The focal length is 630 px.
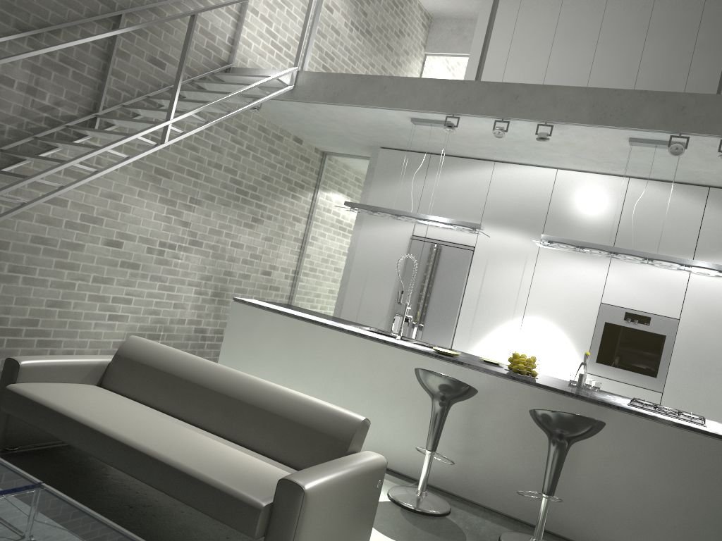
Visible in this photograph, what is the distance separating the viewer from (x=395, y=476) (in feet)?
15.7

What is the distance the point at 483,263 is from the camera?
6.70 meters

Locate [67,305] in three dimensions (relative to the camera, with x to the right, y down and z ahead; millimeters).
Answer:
(-2609, 310, 5555)

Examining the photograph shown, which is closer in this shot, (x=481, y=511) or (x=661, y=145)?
(x=481, y=511)

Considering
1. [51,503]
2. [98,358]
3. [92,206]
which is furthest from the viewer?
[92,206]

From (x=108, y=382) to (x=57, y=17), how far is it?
3.00 meters

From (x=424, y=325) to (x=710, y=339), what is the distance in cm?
275

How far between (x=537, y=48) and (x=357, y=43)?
2.56 metres

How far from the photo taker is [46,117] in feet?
16.5

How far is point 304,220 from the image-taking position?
27.9 feet

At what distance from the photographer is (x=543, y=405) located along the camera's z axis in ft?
14.5

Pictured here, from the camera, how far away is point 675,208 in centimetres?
591

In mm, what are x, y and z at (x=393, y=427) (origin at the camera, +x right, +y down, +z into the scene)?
(252, 1234, 4919)

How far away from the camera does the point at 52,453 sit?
145 inches

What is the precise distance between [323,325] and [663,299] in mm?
3207

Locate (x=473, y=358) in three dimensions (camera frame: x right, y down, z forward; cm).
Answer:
(93, 74, 519)

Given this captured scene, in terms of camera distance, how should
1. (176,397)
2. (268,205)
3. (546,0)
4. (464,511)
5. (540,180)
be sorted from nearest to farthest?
1. (176,397)
2. (464,511)
3. (540,180)
4. (268,205)
5. (546,0)

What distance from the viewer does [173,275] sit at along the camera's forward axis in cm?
659

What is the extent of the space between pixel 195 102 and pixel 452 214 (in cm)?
298

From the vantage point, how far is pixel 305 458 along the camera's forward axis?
128 inches

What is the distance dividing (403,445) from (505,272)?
2.48 metres

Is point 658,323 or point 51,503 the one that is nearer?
point 51,503

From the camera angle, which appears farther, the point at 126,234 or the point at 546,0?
the point at 546,0
